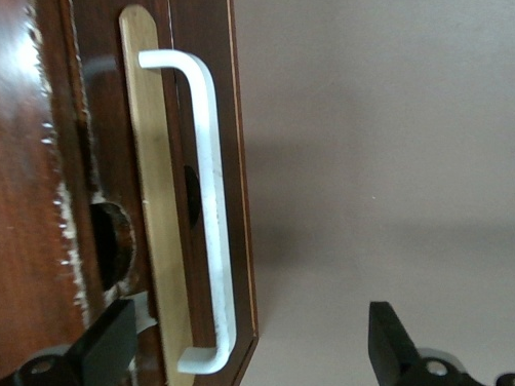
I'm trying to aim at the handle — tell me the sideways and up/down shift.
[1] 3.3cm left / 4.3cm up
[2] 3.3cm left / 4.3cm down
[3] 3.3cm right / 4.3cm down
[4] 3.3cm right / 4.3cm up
[2]
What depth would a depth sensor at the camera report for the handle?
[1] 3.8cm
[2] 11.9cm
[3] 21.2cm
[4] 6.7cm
[3]
